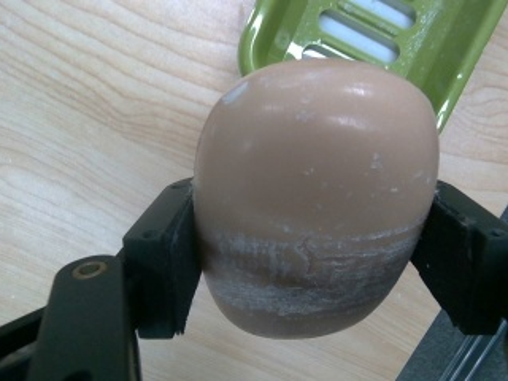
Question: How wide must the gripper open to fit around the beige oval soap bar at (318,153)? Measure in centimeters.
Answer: Close to 5.7cm.

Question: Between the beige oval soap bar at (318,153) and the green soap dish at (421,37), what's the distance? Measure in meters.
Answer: Best guess: 0.131m.

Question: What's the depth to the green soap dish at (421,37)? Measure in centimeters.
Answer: Roughly 16.6cm from the viewpoint.

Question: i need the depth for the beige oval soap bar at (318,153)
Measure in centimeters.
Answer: 7.1cm from the camera.

